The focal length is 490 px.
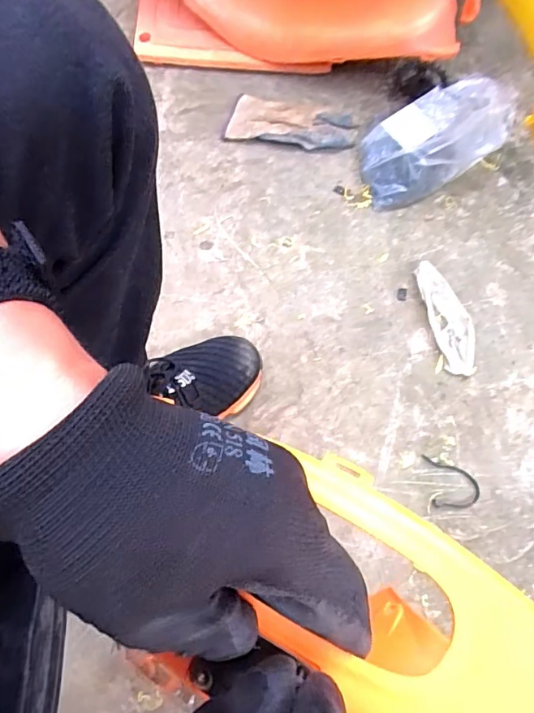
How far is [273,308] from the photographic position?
2.211 feet

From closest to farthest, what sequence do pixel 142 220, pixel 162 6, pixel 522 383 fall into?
1. pixel 142 220
2. pixel 522 383
3. pixel 162 6

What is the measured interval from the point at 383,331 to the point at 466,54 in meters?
0.550

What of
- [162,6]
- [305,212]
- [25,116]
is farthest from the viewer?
[162,6]

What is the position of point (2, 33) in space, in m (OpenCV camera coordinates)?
(-0.107, -0.130, 0.198)

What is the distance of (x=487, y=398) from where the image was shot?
629 millimetres

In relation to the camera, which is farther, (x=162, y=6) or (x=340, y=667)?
(x=162, y=6)

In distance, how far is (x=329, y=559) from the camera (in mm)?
158

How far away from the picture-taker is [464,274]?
2.289 ft

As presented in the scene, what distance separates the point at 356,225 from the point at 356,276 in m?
0.086

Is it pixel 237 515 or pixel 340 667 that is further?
pixel 340 667

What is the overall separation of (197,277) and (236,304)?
0.070m

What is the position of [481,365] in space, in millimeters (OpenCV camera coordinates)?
(282, 12, 645)

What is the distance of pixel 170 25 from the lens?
32.36 inches

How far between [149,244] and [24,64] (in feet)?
0.480

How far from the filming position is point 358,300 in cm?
68.0

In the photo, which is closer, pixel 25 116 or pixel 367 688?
pixel 367 688

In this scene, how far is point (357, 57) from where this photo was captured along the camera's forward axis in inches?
29.98

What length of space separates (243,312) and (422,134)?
0.387 meters

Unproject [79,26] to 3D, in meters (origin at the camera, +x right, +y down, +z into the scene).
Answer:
(-0.081, -0.142, 0.212)

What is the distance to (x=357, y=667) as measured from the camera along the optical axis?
0.186 m

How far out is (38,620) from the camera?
512 millimetres

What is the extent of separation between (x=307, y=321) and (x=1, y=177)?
0.487m
